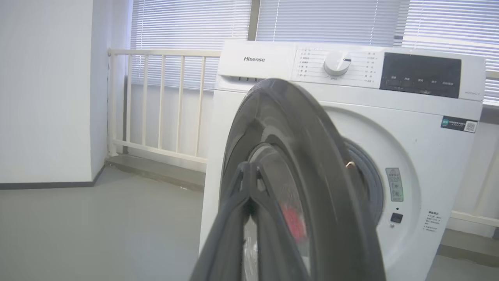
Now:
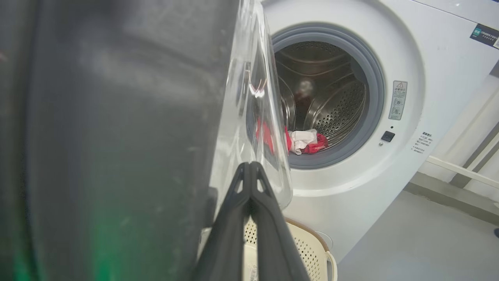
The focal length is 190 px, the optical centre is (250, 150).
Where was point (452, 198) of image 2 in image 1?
[497, 254]
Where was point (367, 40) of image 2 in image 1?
[351, 139]
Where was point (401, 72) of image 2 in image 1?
[389, 160]
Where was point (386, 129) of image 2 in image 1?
[393, 211]
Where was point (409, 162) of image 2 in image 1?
[427, 243]
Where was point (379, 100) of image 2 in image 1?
[377, 186]
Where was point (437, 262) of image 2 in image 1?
out of view
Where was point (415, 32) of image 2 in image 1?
[391, 130]
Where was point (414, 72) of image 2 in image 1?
[402, 160]
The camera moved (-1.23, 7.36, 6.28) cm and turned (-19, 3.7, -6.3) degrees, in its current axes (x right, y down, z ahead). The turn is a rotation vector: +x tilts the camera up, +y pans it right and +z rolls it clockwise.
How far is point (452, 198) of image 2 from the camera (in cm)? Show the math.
Match in image 1: (497, 254)
Lens distortion: too large to triangulate
Estimated depth ≈ 118.1 cm
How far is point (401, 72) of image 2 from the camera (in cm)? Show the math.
Match in image 1: (389, 160)
Lens distortion: too large to triangulate
Estimated depth ≈ 37.7 cm
